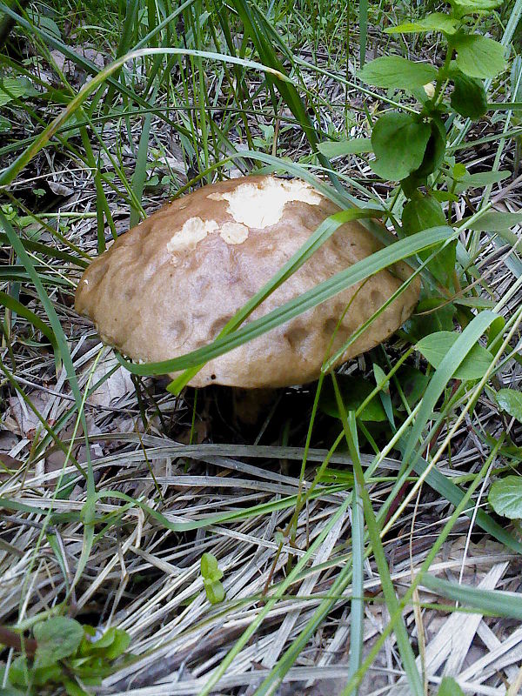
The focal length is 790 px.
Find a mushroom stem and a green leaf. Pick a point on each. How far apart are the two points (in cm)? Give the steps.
Mushroom stem: at (250, 404), depth ≈ 37.4 cm
Green leaf: at (424, 221), depth ≈ 34.0 cm
Difference across the image ≈ 11.1 cm
Depth difference = 37.4 − 34.0 = 3.4 cm
Total distance = √(difference across the image² + depth difference²) = √(11.1² + 3.4²) = 11.6 cm
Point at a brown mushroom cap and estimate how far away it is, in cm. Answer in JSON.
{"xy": [227, 270], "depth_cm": 31.2}
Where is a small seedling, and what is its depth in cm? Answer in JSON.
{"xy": [211, 578], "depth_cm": 29.8}
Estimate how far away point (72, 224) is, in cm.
50.5
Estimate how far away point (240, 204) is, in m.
0.344
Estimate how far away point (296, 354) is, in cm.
29.9
